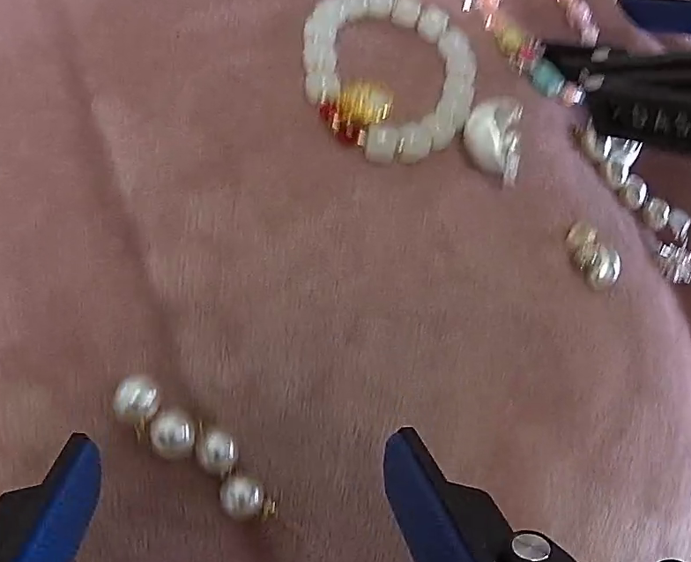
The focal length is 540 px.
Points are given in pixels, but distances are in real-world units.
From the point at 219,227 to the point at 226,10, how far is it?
0.252ft

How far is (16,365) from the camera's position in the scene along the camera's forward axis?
0.385ft

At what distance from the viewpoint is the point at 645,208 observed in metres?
0.187

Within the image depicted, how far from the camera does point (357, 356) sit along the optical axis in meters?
0.143

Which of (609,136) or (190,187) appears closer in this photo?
(190,187)

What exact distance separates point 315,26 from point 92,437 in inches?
5.48

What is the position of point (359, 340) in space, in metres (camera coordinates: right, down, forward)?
(0.004, 0.016, 0.144)

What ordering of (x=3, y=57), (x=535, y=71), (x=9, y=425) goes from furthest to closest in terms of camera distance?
(x=535, y=71) > (x=3, y=57) > (x=9, y=425)

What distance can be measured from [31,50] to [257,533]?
0.163 m

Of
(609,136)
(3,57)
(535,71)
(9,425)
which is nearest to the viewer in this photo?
(9,425)

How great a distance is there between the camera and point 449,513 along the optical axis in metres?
0.084

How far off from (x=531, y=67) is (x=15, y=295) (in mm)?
191

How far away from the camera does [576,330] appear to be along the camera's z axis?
160 mm

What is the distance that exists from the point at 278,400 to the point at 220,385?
0.61 inches

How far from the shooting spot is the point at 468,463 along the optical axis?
0.144 m

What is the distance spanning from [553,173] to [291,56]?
94mm

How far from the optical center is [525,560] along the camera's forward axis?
0.072m

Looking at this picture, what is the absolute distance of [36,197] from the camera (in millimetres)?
131

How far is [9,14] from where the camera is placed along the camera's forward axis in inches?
5.71

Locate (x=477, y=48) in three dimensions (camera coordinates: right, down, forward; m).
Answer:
(0.051, -0.083, 0.181)

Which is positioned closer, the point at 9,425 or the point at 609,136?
the point at 9,425

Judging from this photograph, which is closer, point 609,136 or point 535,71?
point 609,136

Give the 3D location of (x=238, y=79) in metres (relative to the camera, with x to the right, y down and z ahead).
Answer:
(-0.030, -0.061, 0.154)
